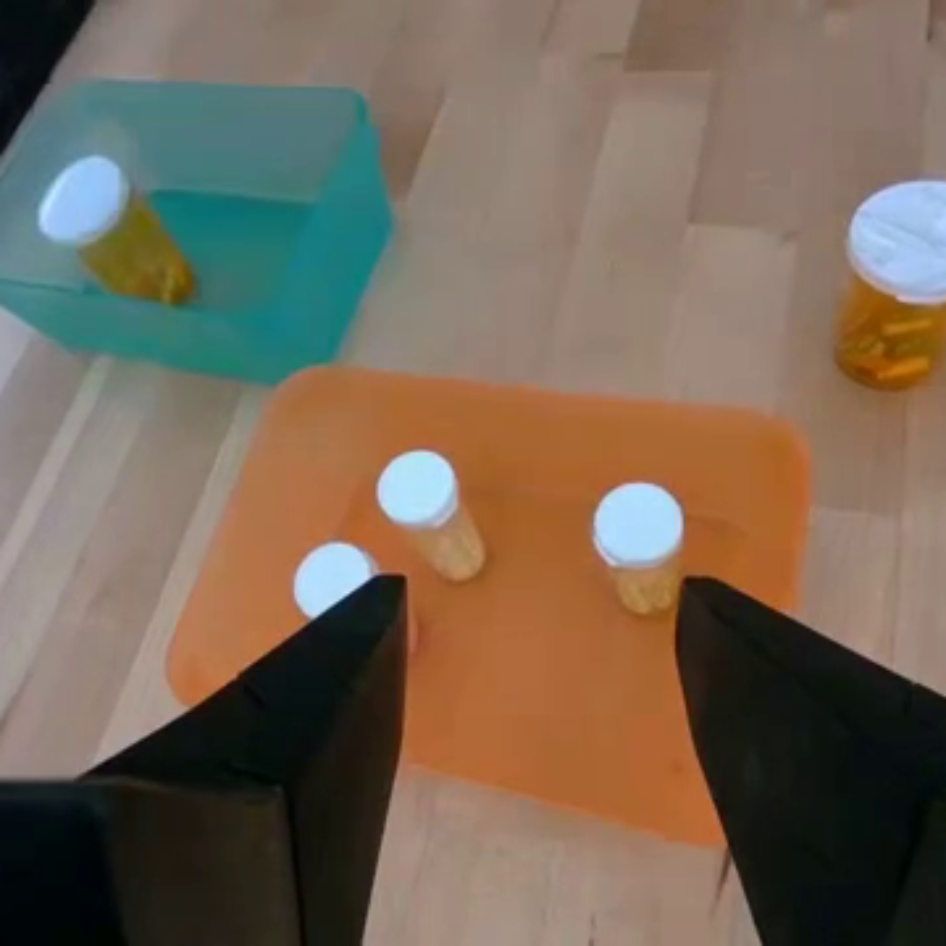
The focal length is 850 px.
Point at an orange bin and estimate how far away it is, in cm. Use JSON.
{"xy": [521, 474], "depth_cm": 33.6}
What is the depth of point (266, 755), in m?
0.064
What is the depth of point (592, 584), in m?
0.323
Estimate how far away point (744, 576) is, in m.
0.309
